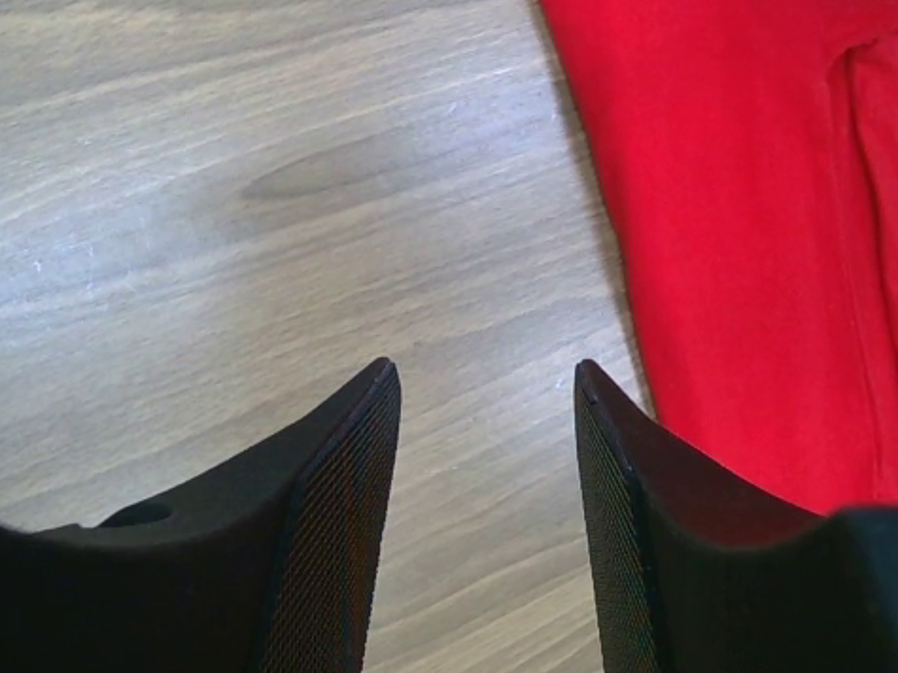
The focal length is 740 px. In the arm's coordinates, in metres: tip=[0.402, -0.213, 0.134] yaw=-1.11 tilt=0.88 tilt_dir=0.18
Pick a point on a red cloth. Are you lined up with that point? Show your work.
Red cloth: at (800, 8)
Going straight down, the gripper lands at: (391, 322)
Offset right in the image ≈ 0.158 m
Offset up in the image ≈ 0.119 m
Image right, in the arm's axes = (cos(yaw), sin(yaw)) = (cos(-1.11), sin(-1.11)) = (0.445, -0.896)
Image up, in the arm's axes = (-sin(yaw), cos(yaw)) = (0.896, 0.445)
Move = offset right * image right + offset up * image up = 0.158 * (0.445, -0.896) + 0.119 * (0.896, 0.445) = (0.177, -0.089) m
New position = tip + move = (0.402, -0.213) + (0.177, -0.089) = (0.579, -0.302) m
Distance to move = sqrt(0.177^2 + (-0.089)^2) = 0.198 m
Lined up (within 0.02 m)? 0.198 >= 0.02, so no
